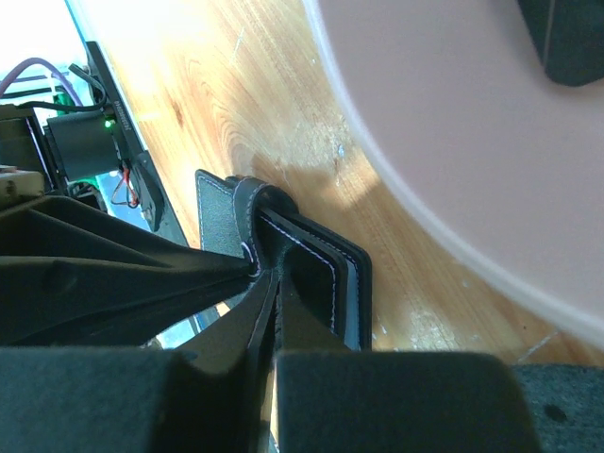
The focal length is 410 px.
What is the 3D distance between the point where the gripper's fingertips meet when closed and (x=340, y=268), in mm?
33

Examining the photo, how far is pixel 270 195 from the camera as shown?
0.153m

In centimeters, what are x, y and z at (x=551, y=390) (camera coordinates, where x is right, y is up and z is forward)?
(5.2, -3.4, 8.5)

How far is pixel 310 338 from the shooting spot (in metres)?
0.084

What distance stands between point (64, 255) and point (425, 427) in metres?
0.131

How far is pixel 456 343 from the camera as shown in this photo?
109 millimetres

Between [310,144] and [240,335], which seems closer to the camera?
[240,335]

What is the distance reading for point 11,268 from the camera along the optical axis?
83 mm

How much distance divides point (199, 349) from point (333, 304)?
0.192ft

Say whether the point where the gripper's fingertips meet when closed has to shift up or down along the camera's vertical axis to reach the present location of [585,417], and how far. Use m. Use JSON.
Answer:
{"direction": "down", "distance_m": 0.019}

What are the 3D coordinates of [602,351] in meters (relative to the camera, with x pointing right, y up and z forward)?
(0.057, -0.024, 0.077)

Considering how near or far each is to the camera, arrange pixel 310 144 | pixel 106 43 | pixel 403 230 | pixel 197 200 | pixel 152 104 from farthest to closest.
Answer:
pixel 106 43 → pixel 152 104 → pixel 197 200 → pixel 310 144 → pixel 403 230

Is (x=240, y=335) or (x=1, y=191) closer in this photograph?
(x=240, y=335)

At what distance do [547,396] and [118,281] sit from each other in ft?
0.357

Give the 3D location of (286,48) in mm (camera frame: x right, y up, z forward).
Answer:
(-5, 58, 132)

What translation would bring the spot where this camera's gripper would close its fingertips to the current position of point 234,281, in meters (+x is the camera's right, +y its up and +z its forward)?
(-0.017, -0.002, 0.005)

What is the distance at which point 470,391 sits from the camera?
32 millimetres

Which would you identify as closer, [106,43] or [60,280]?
[60,280]

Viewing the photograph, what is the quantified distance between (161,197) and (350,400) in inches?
14.15

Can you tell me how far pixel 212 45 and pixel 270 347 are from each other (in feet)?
0.476

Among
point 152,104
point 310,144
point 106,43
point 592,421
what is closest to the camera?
point 592,421

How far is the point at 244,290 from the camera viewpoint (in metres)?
0.159

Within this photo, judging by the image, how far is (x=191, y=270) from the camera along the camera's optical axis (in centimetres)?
13.7

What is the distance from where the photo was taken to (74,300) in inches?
3.98

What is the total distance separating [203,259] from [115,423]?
0.413ft

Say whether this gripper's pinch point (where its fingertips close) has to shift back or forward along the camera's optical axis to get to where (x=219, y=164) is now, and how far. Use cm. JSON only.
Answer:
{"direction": "forward", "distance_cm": 7.1}

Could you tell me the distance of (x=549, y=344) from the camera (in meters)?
0.086
